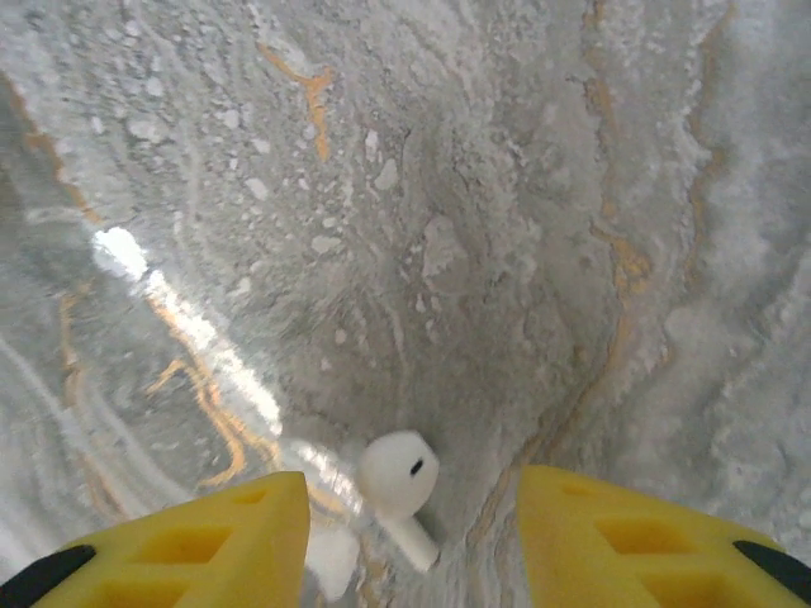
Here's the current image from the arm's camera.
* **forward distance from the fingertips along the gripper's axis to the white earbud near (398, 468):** 6 mm
